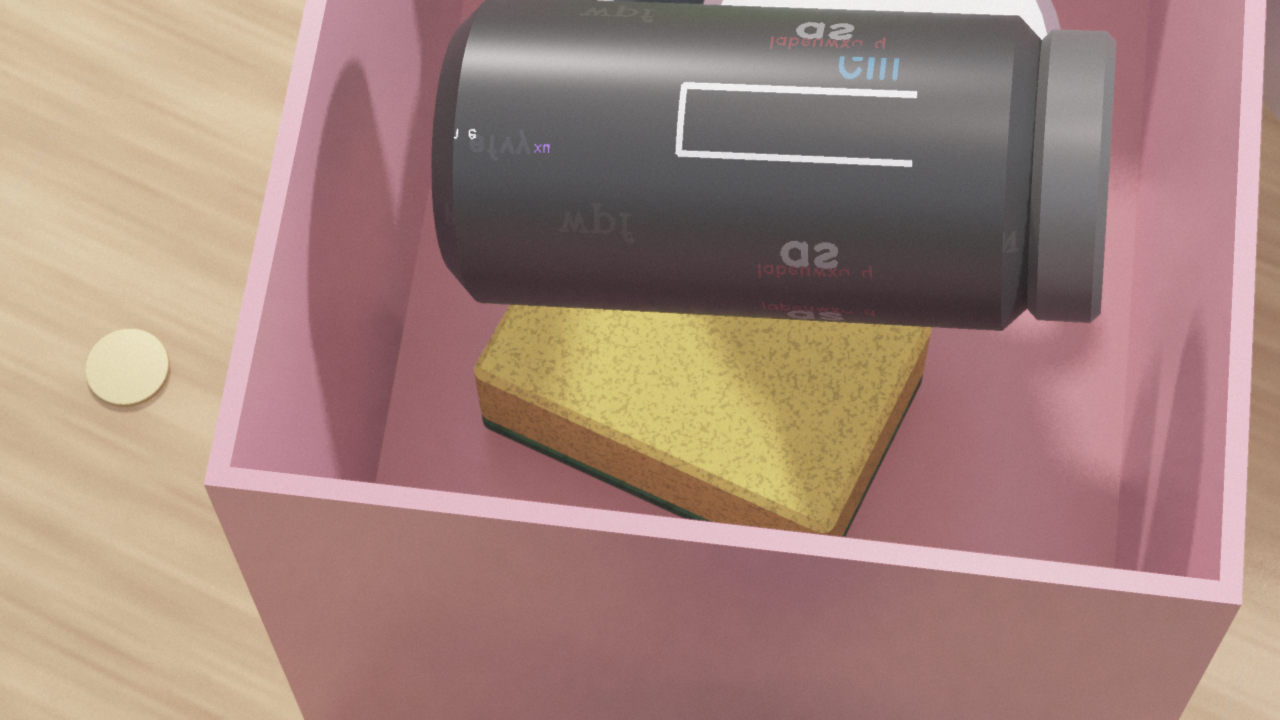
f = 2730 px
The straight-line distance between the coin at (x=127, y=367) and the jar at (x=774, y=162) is 0.25 metres.
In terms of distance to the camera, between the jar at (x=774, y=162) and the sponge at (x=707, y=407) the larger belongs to the sponge.
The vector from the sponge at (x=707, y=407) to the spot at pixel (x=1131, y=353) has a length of 0.12 metres.
